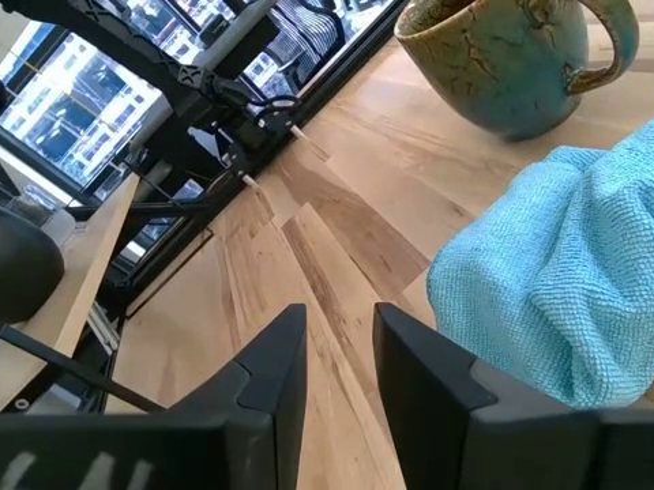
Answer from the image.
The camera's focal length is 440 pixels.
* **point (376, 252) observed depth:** 0.364m
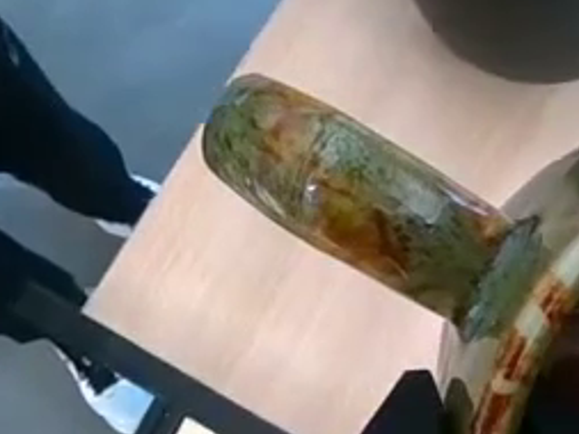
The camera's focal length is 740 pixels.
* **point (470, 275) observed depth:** 0.103m
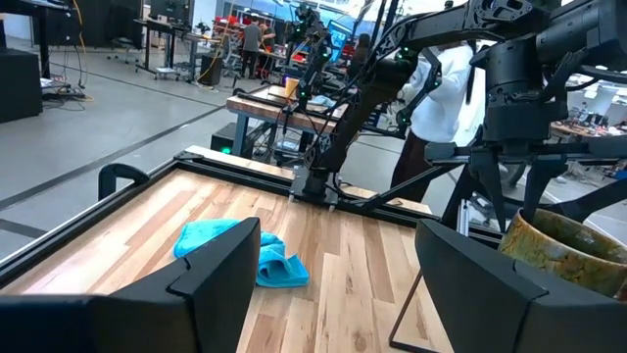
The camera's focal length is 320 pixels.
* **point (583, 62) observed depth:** 0.311m
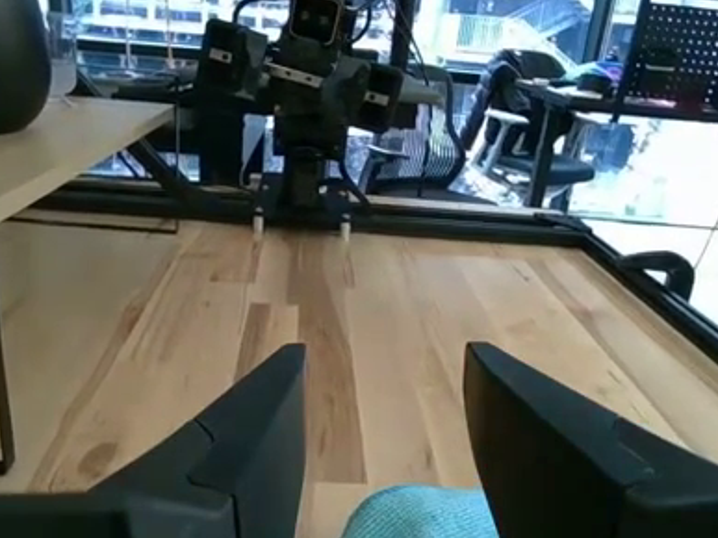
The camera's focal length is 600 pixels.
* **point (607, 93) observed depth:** 2.385m
